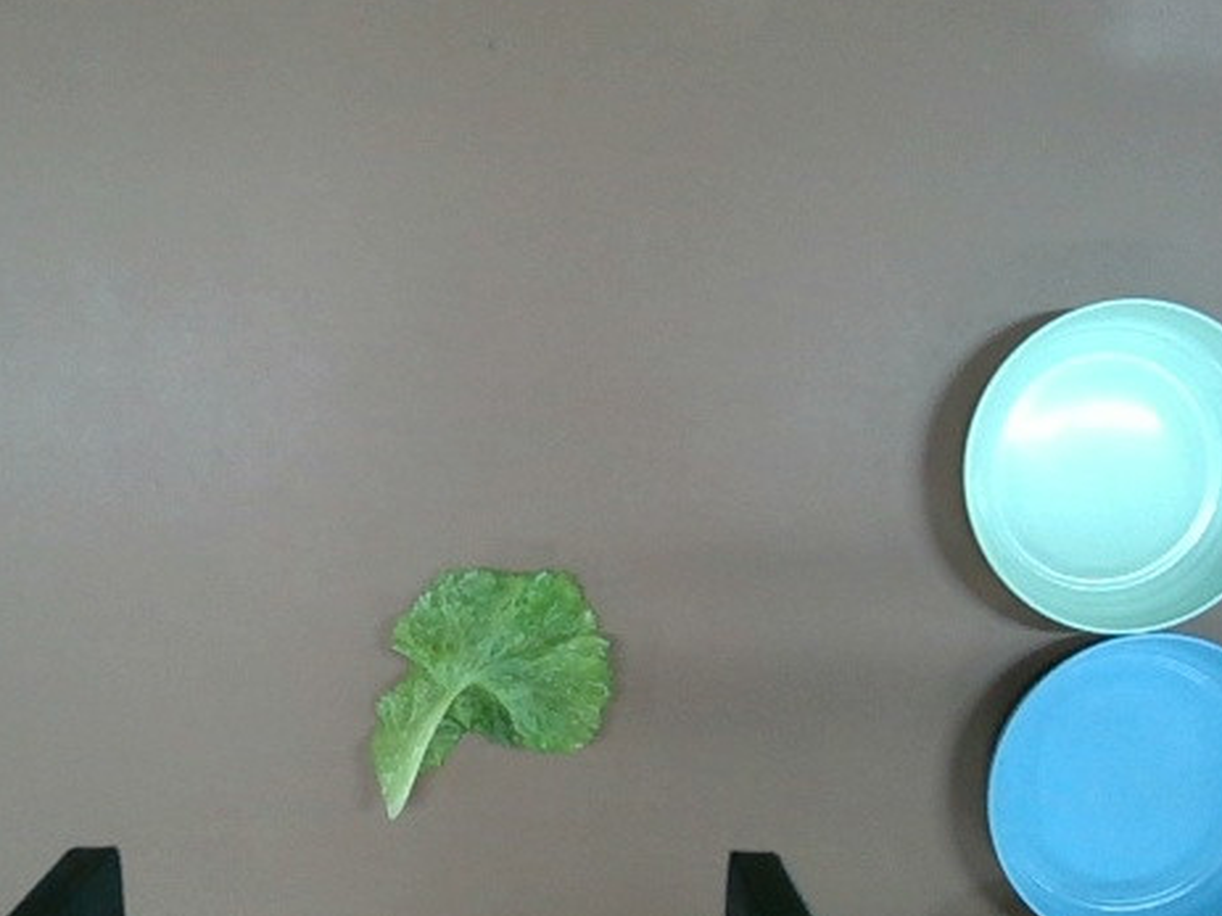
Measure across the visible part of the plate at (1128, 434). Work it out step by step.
Real span ≈ 19.8 cm
Edges: (1126, 299), (1126, 632)
Apparent span = 632 - 299 = 333 px
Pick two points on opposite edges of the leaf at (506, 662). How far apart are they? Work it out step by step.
Real span ≈ 14.2 cm
Edges: (378, 710), (598, 628)
Apparent span = sqrt((598 - 378)^2 + (710 - 628)^2) = 235 px
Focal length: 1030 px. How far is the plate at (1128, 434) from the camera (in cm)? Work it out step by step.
Distance from the camera = focal length * real span / apparent span = 1030 * 19.8 / 333 = 61.2 cm
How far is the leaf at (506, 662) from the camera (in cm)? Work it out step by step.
Distance from the camera = focal length * real span / apparent span = 1030 * 14.2 / 235 = 62.2 cm
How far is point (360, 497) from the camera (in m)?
0.616
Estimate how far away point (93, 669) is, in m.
0.617
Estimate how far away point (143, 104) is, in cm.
59.7
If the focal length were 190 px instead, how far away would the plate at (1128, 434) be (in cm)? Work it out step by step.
Distance from the camera = focal length * real span / apparent span = 190 * 19.8 / 333 = 11.3 cm
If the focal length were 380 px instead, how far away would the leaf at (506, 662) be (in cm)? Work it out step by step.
Distance from the camera = focal length * real span / apparent span = 380 * 14.2 / 235 = 23.0 cm
